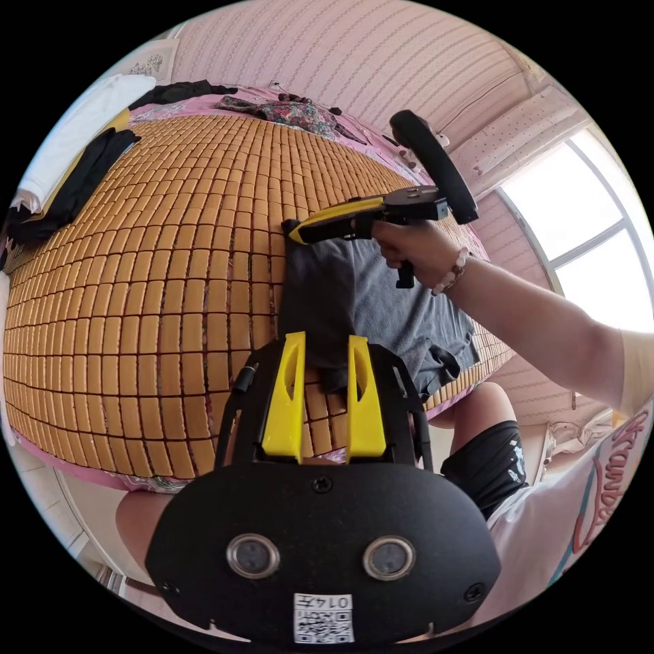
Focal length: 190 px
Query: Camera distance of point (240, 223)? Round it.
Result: 24 centimetres.
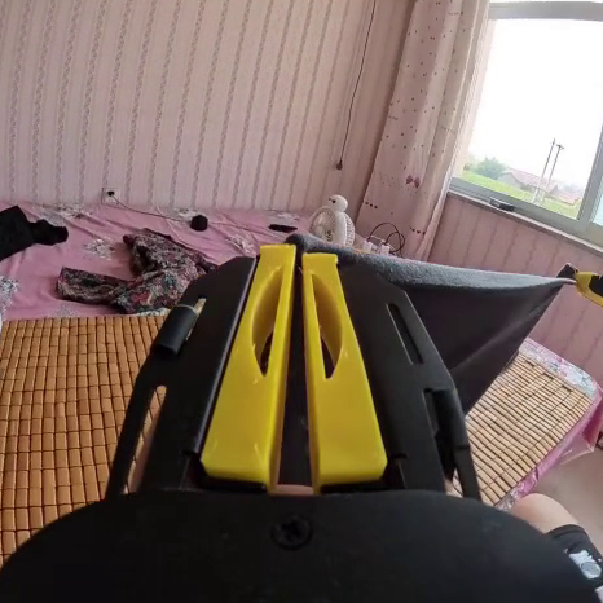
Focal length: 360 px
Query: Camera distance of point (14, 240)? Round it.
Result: 123 centimetres.
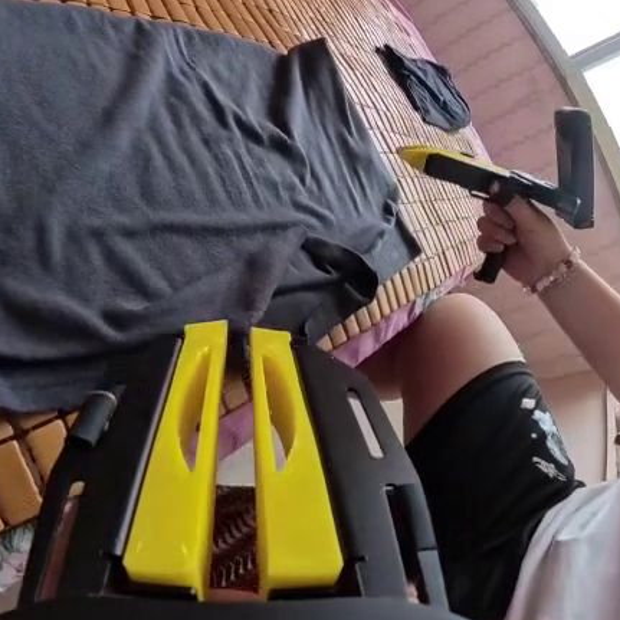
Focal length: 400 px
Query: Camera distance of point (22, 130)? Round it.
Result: 20 centimetres.
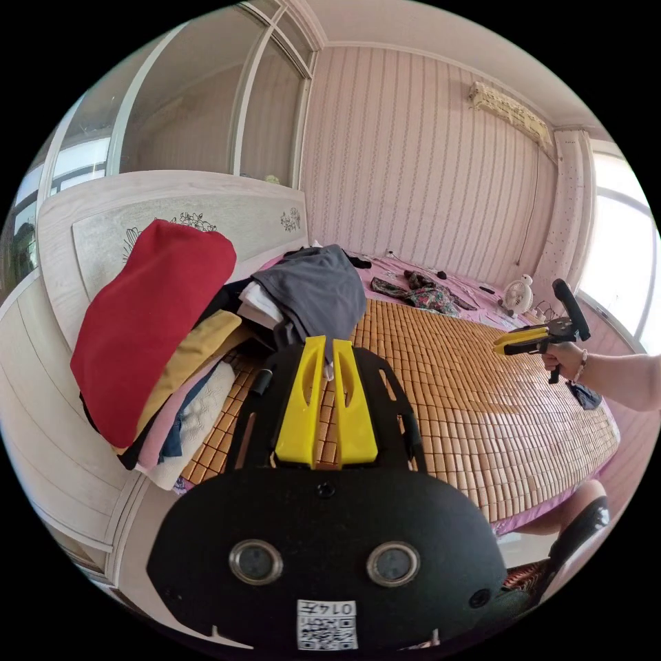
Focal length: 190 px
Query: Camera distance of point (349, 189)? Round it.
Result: 163 centimetres.
